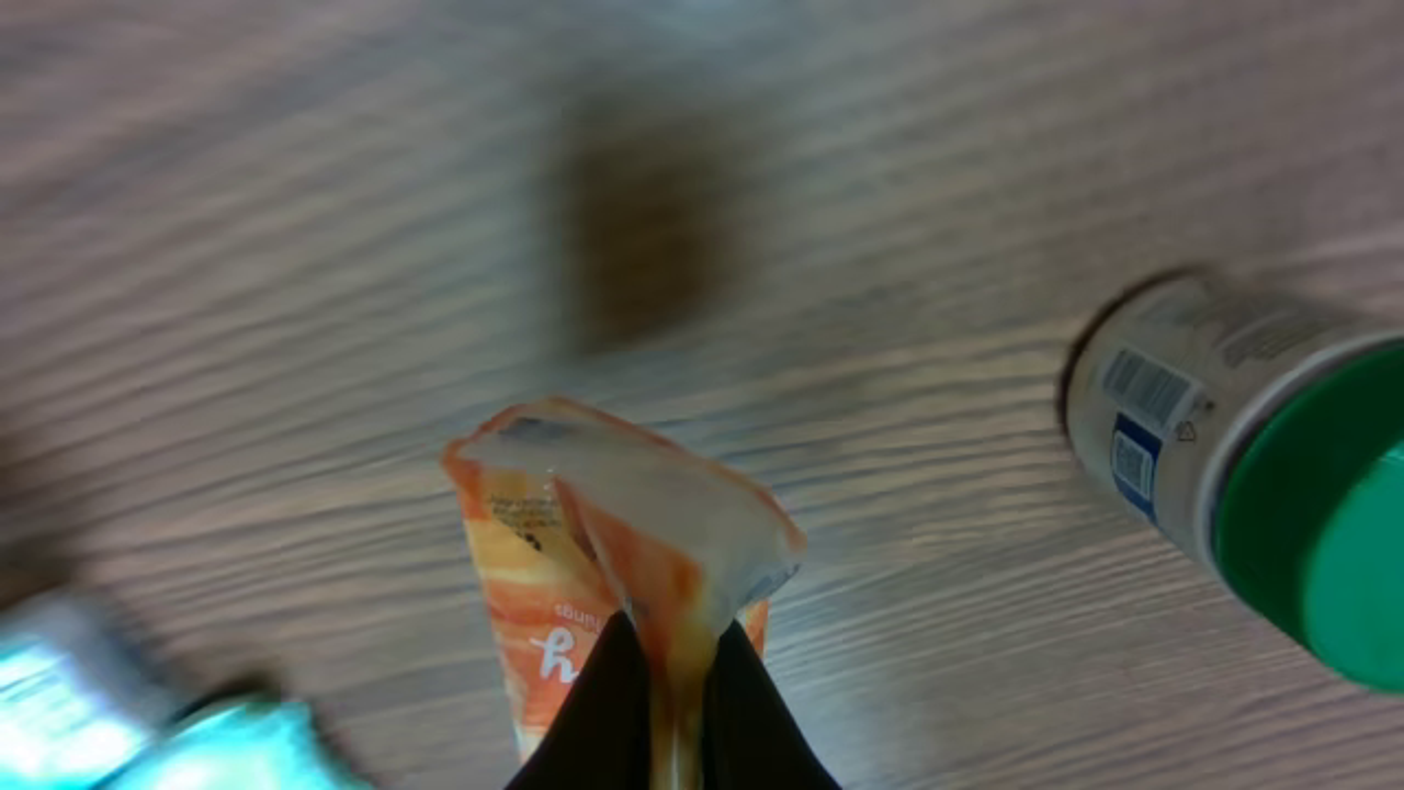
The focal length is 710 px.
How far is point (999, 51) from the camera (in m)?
0.167
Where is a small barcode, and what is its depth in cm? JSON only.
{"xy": [1144, 385], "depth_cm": 16.7}
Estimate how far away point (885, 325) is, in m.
0.191
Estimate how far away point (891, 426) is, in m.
0.203
